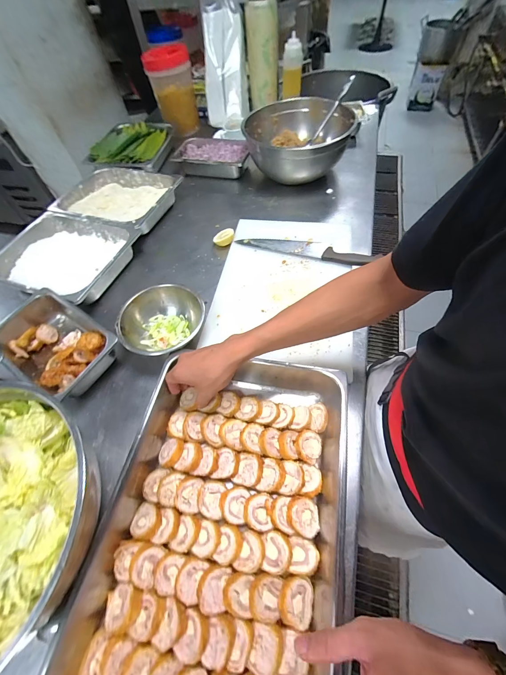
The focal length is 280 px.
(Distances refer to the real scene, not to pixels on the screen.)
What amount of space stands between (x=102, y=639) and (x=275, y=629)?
0.22 m

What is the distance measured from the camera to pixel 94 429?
0.52 metres

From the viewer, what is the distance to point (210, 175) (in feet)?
3.21

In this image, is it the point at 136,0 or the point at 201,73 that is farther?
the point at 201,73

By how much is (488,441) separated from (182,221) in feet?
2.85

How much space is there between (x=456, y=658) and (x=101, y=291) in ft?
2.64

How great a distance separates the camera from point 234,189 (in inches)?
36.53

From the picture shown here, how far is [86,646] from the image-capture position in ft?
1.17

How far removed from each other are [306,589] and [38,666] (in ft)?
1.17

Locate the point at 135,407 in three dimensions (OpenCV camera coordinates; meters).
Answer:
(-0.223, 0.133, 0.528)

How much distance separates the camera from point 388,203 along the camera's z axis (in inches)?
95.16

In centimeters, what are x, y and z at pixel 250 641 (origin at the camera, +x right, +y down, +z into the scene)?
(-0.3, 37.0, 33.8)

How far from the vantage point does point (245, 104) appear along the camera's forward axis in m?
1.13

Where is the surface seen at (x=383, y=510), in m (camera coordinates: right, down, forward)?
(0.192, 0.254, 0.408)

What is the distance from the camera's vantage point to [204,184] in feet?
3.16

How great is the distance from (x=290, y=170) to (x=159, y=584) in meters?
0.97

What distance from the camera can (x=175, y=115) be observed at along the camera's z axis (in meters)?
1.22

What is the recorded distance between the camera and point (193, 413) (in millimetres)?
485

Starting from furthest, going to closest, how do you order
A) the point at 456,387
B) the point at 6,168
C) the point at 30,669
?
1. the point at 6,168
2. the point at 30,669
3. the point at 456,387

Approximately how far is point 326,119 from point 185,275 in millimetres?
708

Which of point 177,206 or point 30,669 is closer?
point 30,669

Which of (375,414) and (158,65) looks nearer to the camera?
(375,414)

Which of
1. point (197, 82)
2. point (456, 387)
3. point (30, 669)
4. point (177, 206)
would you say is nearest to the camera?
point (456, 387)
